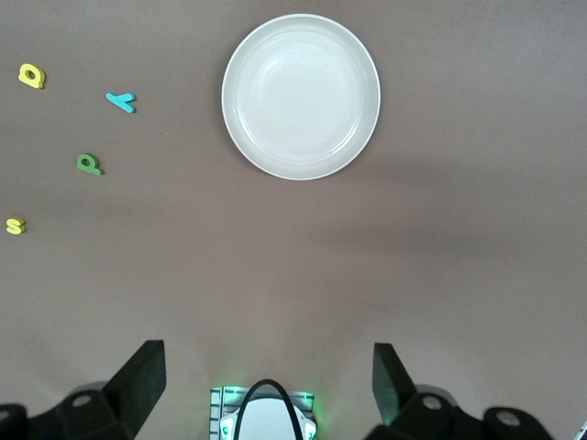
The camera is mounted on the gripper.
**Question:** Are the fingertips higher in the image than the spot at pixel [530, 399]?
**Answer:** Yes.

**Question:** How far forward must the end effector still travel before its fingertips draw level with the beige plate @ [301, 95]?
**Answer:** About 316 mm.

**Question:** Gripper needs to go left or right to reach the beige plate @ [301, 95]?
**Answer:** Right.

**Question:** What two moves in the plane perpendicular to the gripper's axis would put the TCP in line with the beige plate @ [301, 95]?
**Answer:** Right by 21 mm, up by 186 mm.

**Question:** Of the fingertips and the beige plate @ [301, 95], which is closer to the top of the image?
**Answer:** The beige plate @ [301, 95].

